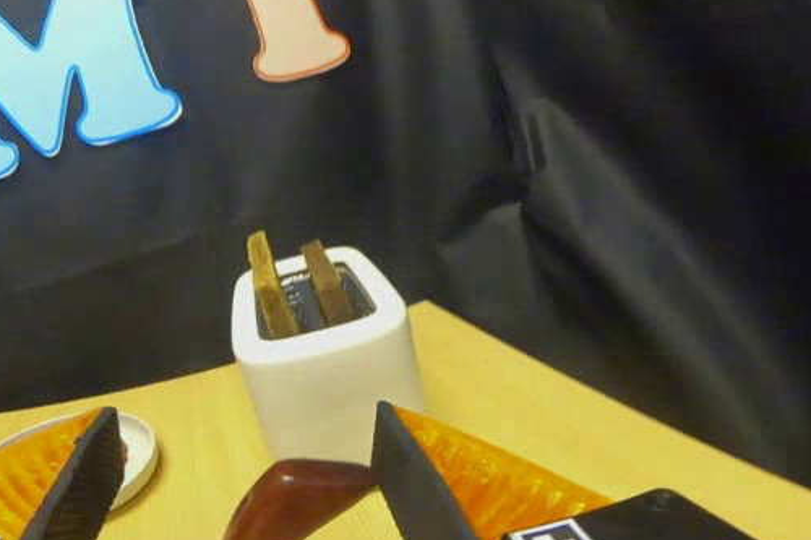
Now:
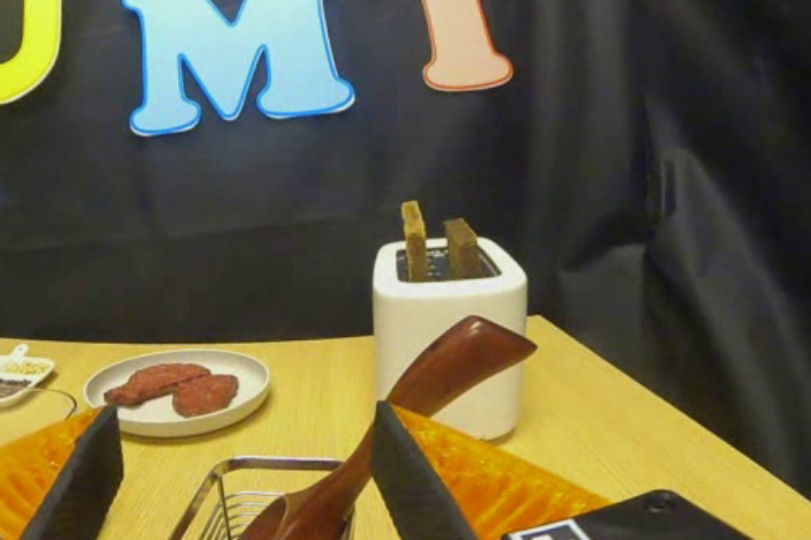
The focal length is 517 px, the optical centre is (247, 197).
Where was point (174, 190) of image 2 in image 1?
[9, 242]
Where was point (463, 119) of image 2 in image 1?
[304, 108]
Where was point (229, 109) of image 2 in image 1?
[49, 144]
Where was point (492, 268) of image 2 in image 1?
[364, 302]
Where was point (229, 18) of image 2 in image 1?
[32, 42]
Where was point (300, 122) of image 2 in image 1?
[128, 144]
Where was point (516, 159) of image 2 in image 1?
[369, 141]
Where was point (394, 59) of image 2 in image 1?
[220, 56]
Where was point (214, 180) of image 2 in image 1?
[49, 224]
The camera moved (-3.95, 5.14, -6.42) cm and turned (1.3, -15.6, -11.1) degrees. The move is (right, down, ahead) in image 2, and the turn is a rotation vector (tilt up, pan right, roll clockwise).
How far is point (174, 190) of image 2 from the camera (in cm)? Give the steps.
Same point in image 1: (9, 242)
Lens distortion: too large to triangulate
Depth by eye ≈ 79.3 cm
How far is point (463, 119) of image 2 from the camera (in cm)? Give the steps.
Same point in image 1: (304, 108)
Lens distortion: too large to triangulate
Depth by eye ≈ 77.0 cm
